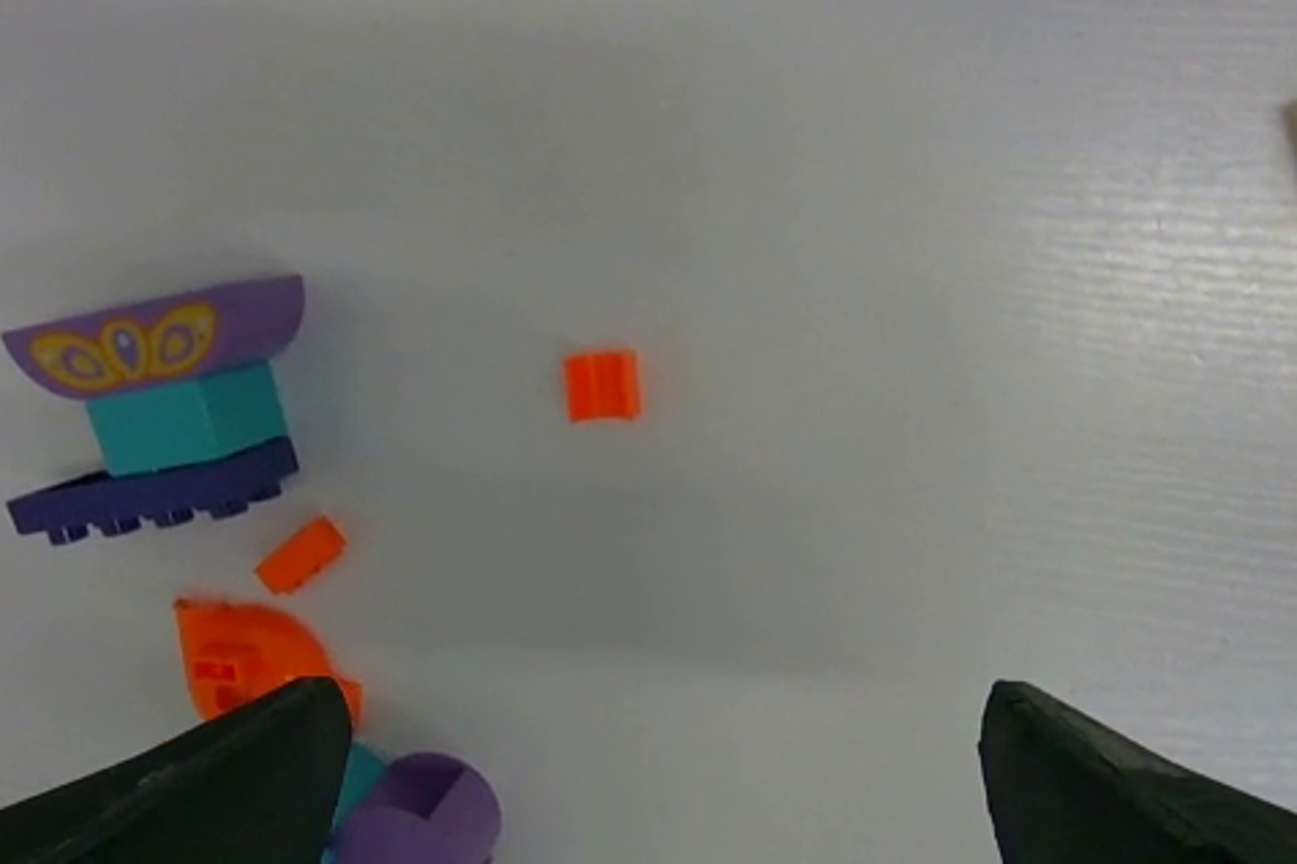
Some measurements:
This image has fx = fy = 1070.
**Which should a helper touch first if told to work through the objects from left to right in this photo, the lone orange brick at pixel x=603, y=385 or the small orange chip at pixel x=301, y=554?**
the small orange chip

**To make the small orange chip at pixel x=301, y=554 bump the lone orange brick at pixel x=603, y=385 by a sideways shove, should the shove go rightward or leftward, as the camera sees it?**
rightward

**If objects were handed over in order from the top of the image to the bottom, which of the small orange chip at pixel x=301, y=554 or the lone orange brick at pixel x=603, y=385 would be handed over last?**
the small orange chip

